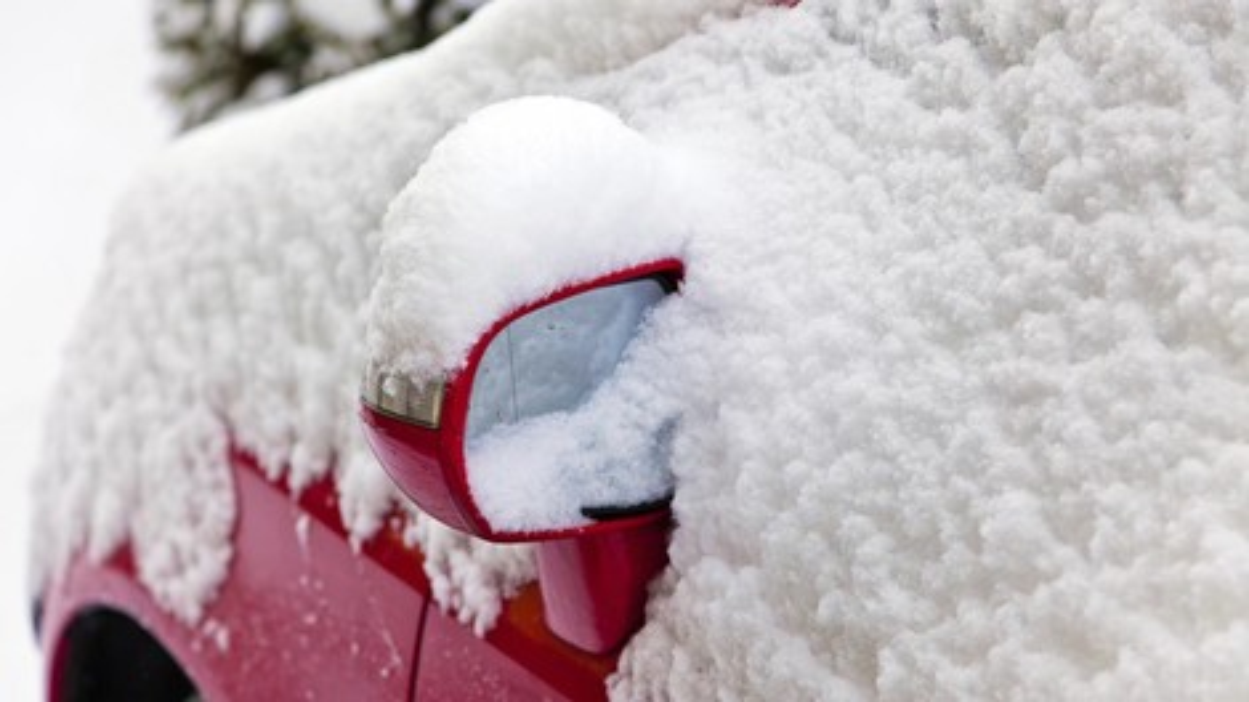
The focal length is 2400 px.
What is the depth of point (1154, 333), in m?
1.303
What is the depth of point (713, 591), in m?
1.454
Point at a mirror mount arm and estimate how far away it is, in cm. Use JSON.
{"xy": [601, 581], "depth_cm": 149.8}
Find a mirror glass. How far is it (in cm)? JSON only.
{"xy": [570, 416], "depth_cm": 149.4}
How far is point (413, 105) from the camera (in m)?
1.819
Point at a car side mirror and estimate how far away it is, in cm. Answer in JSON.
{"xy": [532, 450], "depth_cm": 146.8}
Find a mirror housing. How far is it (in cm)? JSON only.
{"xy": [564, 557], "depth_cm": 151.2}
